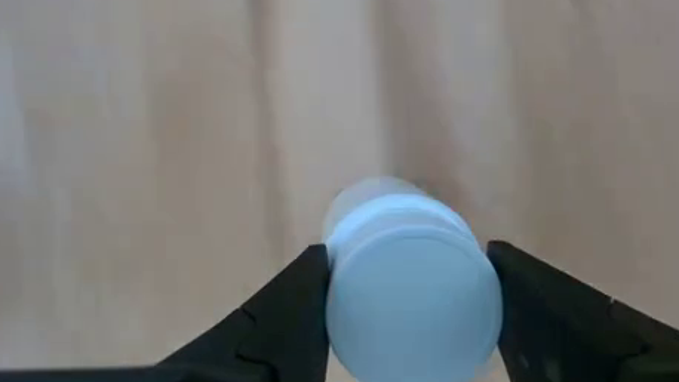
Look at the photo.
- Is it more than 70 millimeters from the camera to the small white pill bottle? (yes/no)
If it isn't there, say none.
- Yes
